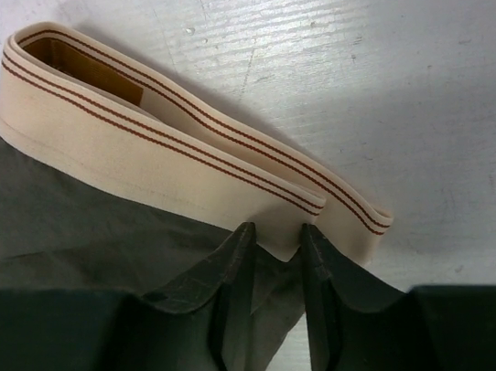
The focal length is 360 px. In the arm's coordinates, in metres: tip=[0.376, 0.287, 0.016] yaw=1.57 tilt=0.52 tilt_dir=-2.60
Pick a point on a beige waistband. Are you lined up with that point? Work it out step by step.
Beige waistband: at (86, 111)
Spot straight below the gripper: (273, 223)
Offset right in the image ≈ -0.066 m
Offset up in the image ≈ 0.047 m
Image right, in the arm's axes = (cos(yaw), sin(yaw)) = (cos(1.57), sin(1.57)) = (0.001, 1.000)
Image up, in the arm's axes = (-sin(yaw), cos(yaw)) = (-1.000, 0.001)
Move = offset right × image right + offset up × image up = -0.066 × (0.001, 1.000) + 0.047 × (-1.000, 0.001) = (-0.047, -0.066) m
Target = tip + move = (0.376, 0.287) + (-0.047, -0.066) = (0.329, 0.221) m
Distance to move = √((-0.047)² + (-0.066)²) = 0.081 m
Lined up (within 0.02 m)? 0.081 ≥ 0.02, so no
